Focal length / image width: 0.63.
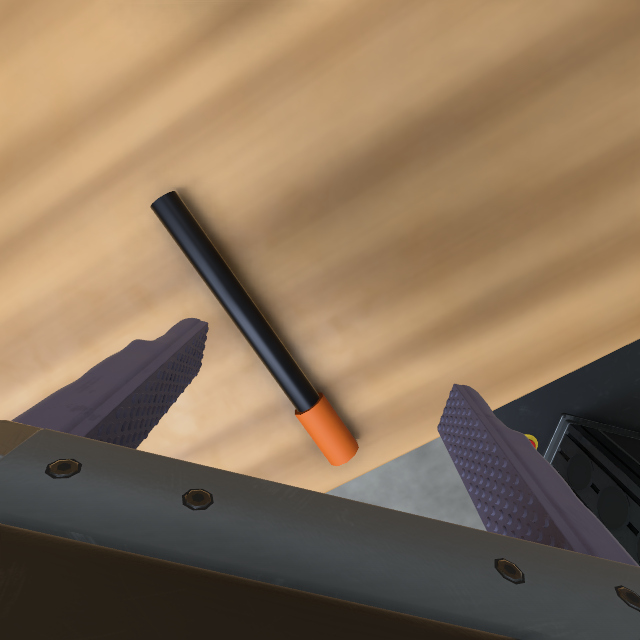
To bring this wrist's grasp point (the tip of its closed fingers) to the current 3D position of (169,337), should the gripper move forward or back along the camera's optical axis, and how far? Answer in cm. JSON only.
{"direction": "back", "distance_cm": 3.4}

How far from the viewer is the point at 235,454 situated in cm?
26.7

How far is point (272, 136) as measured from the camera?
0.217 m

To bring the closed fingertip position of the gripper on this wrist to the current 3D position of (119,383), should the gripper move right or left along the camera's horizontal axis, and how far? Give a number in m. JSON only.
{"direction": "left", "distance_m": 0.056}

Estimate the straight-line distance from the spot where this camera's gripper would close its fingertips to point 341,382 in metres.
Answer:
0.069

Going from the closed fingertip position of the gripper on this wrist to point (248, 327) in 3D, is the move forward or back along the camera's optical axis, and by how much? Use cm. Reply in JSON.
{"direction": "forward", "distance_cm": 4.4}

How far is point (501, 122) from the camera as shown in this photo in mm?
211

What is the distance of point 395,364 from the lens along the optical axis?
24.7cm

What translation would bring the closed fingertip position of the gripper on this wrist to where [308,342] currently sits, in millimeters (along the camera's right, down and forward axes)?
(-10, -12, 61)

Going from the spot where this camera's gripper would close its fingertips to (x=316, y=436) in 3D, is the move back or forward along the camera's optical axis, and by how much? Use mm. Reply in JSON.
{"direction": "forward", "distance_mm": 58}

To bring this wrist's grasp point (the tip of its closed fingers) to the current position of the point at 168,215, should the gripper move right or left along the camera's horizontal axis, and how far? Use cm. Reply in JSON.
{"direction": "left", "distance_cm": 8.1}

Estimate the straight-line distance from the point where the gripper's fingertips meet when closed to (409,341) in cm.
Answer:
7.8

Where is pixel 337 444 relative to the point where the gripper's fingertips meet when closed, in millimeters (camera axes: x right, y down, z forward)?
(8, 48, 58)

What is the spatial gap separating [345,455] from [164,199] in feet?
0.571

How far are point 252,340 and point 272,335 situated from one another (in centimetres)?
1.2

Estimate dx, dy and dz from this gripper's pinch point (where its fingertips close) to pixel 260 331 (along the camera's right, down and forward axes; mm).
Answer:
(-36, -19, 45)

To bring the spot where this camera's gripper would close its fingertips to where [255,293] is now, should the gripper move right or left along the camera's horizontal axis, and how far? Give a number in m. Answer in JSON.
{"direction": "left", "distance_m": 0.040}

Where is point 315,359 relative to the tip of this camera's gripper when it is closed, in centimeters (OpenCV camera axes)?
(-0.5, -0.2, 6.4)

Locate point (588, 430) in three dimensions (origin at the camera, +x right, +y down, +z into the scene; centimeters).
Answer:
(48.9, 20.1, 75.1)
